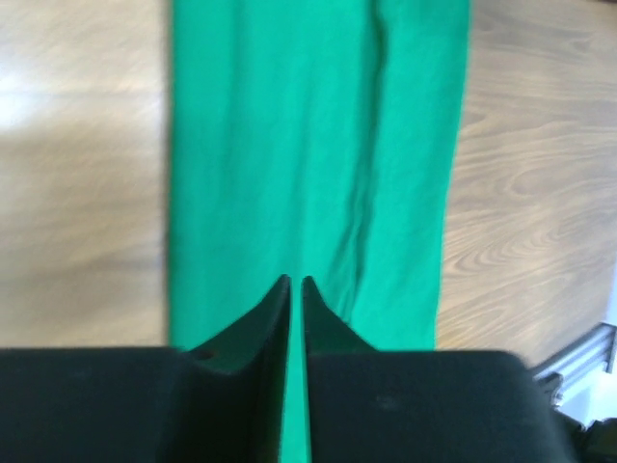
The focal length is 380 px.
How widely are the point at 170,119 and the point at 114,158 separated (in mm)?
33

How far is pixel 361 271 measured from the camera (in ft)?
0.914

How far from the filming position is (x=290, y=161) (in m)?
0.227

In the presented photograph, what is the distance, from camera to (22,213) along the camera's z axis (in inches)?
6.40

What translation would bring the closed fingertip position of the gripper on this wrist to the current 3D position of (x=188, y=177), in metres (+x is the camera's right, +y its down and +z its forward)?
(-0.058, -0.050, 0.047)

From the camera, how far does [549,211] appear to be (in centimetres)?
44.4

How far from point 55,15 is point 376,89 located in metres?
0.181

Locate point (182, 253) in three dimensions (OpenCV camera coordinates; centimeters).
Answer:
(-7.0, 0.9, 20.4)

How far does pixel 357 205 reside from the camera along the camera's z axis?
10.39 inches

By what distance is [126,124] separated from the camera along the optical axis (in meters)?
0.178

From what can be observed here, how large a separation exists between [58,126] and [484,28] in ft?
1.047

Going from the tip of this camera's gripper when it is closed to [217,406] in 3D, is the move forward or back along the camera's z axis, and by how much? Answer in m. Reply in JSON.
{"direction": "back", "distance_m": 0.105}

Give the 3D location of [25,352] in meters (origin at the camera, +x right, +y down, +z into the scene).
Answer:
(-0.026, 0.011, 0.034)

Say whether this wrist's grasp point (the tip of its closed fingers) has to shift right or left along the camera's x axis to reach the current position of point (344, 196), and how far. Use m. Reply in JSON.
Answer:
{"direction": "right", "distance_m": 0.029}

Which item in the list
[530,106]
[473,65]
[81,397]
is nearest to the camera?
[81,397]

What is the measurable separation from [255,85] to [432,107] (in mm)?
151

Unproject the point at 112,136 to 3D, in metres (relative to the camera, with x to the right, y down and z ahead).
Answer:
(-0.093, -0.047, 0.176)

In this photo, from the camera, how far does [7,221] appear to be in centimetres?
16.0

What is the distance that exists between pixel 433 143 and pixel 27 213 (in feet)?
0.878

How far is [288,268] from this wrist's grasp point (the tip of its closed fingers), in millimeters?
93

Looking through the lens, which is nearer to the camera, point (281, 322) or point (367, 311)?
point (281, 322)

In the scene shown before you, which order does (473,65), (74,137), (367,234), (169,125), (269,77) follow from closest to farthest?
(74,137) < (169,125) < (269,77) < (367,234) < (473,65)

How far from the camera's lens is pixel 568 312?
543 millimetres

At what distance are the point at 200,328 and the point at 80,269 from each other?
0.070 m

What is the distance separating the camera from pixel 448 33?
0.285m

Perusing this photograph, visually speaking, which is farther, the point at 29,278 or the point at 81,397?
the point at 29,278

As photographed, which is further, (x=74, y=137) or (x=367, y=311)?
(x=367, y=311)
